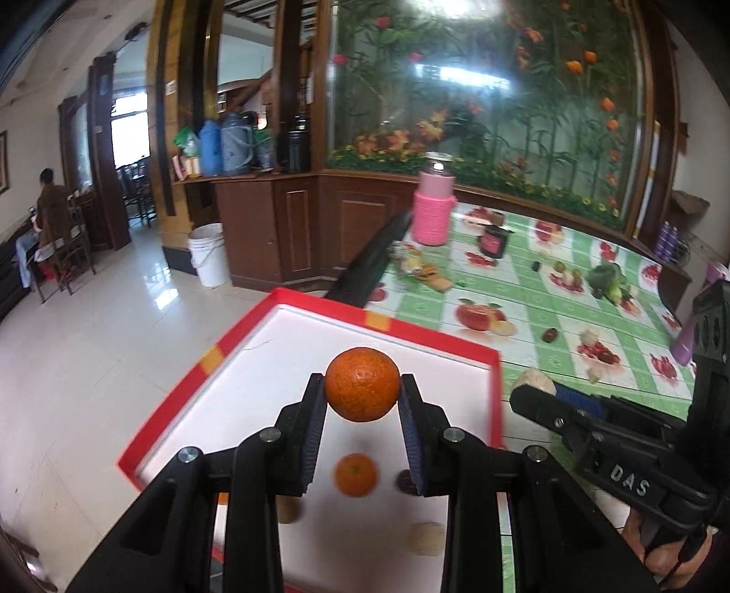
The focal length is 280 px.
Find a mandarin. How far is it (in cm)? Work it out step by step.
Pixel: (362, 384)
Edges: (324, 384), (400, 384)
Apparent size = 400 - 324 = 76 px
Actual size ≈ 3.1 cm
Distance = focal length * actual size / apparent size = 280 * 3.1 / 76 = 11.4 cm
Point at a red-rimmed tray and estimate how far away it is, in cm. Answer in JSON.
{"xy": [456, 340], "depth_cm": 27.6}
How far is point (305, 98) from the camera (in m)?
1.271
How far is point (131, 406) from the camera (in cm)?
92.2
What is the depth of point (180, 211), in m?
1.609
